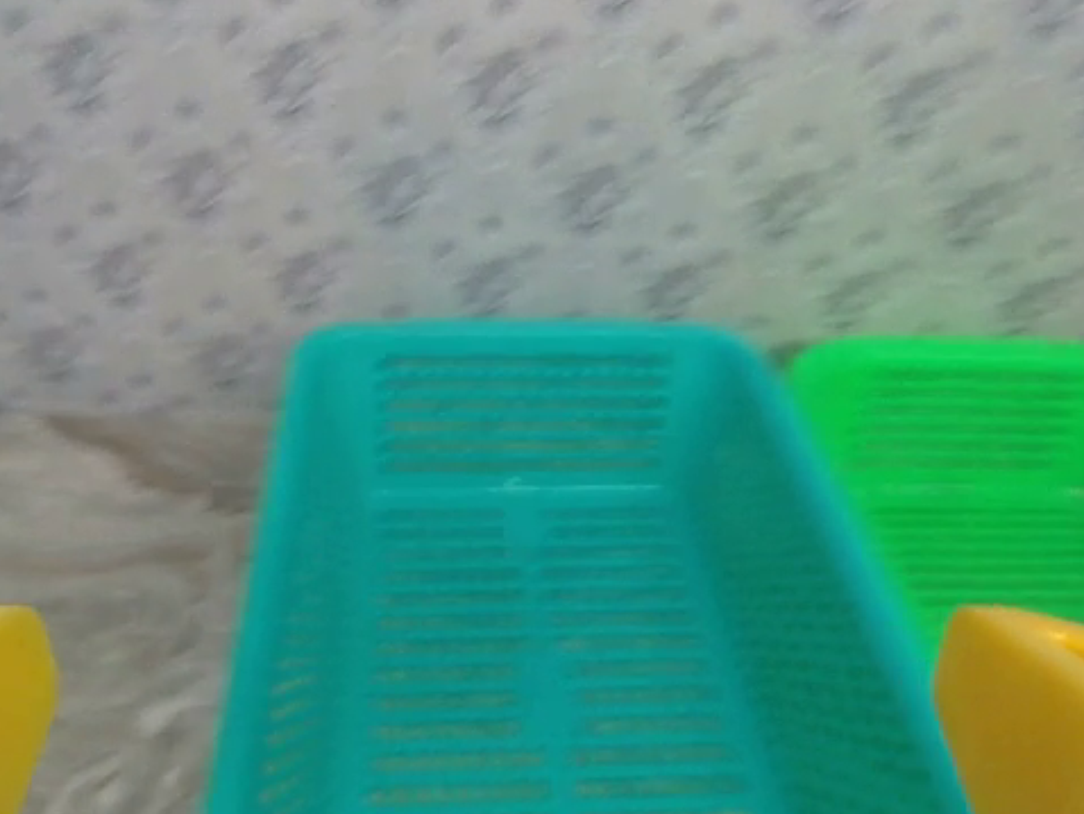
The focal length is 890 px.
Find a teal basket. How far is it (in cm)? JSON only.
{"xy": [570, 617], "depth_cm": 47.2}
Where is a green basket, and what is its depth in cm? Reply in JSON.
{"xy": [1014, 470], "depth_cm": 56.0}
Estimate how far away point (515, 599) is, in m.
0.481
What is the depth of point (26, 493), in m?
0.536
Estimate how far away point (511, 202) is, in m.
0.530
